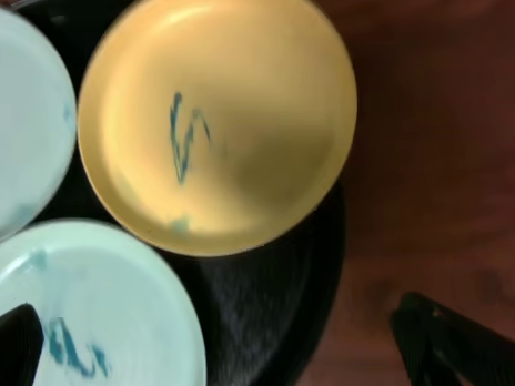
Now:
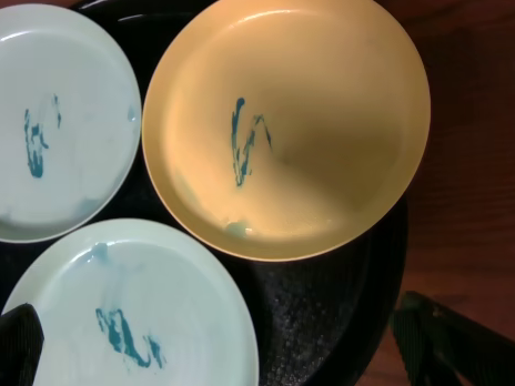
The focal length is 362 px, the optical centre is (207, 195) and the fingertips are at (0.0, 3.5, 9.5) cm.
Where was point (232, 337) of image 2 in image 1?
[179, 339]
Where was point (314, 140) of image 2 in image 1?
[251, 133]
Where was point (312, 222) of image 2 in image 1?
[252, 214]
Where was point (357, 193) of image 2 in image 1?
[293, 185]
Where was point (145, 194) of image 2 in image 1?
[84, 196]
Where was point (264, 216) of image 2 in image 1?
[207, 212]
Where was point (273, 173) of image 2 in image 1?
[213, 168]
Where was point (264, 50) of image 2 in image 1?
[198, 45]
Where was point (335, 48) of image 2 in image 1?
[266, 42]
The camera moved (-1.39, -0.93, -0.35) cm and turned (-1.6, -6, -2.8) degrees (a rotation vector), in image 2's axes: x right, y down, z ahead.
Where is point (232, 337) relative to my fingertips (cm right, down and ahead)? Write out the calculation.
Match in image 1: (179, 339)
Lens distortion: small
With the camera's turn undone = (179, 339) rotated by (1.6, 6, 2.8) degrees = (210, 326)
Shift in x = 210 − 232 = -22 px
Pixels from centre = 210 − 207 = 3 px
Depth = (focal length × move right − pixels from centre × move ahead) ÷ shift = (362 × (-1.39) − 3 × (-0.35)) ÷ (-22) = (-503.18 − (-1.05)) ÷ (-22) = -502.13 ÷ (-22) = 22.8 cm
Right of the camera = (x − centre x) × depth ÷ focal length = (232 − 207) × 22.8 ÷ 362 = 1.6 cm
Down from the camera = (y − centre y) × depth ÷ focal length = (337 − 195) × 22.8 ÷ 362 = 8.9 cm
From the fingertips = (right, down, depth) − fingertips = (1.6, 8.9, 22.8) − (0.0, 3.5, 9.5) = (1.6, 5.4, 13.3) cm
Between the fingers? no
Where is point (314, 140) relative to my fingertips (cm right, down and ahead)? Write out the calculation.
Match in image 1: (251, 133)
Lens distortion: small
With the camera's turn undone = (251, 133) rotated by (1.6, 6, 2.8) degrees = (294, 124)
Shift in x = 294 − 314 = -20 px
Pixels from centre = 294 − 207 = 87 px
Depth = (focal length × move right − pixels from centre × move ahead) ÷ shift = (362 × (-1.39) − 87 × (-0.35)) ÷ (-20) = (-503.18 − (-30.45)) ÷ (-20) = -472.73 ÷ (-20) = 23.6 cm
Right of the camera = (x − centre x) × depth ÷ focal length = (314 − 207) × 23.6 ÷ 362 = 7.0 cm
Down from the camera = (y − centre y) × depth ÷ focal length = (140 − 195) × 23.6 ÷ 362 = -3.6 cm
From the fingertips = (right, down, depth) − fingertips = (7.0, -3.6, 23.6) − (0.0, 3.5, 9.5) = (7.0, -7.1, 14.1) cm
Between the fingers? no
